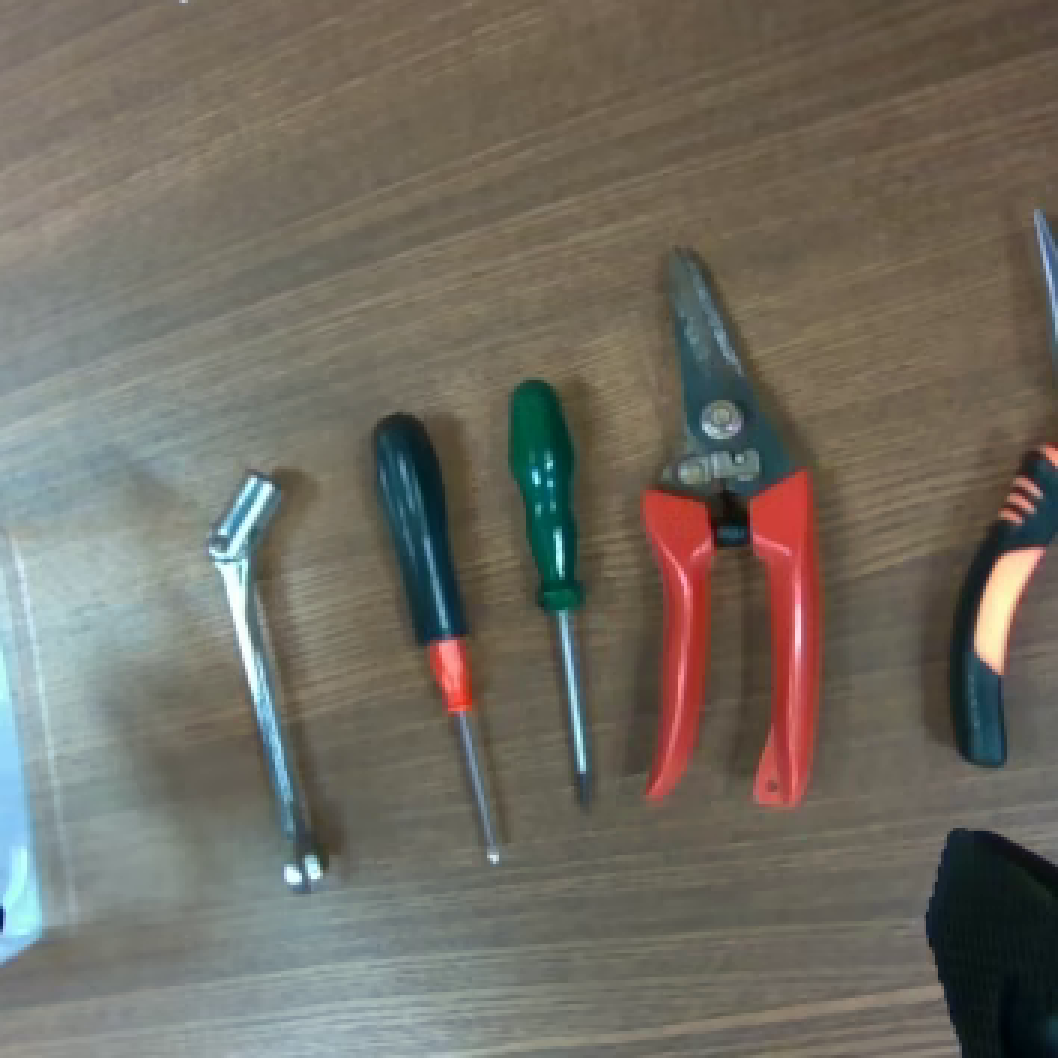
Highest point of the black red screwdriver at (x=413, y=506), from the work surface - 20 mm
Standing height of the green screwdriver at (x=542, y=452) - 18 mm
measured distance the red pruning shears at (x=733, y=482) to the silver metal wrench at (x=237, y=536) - 167 mm
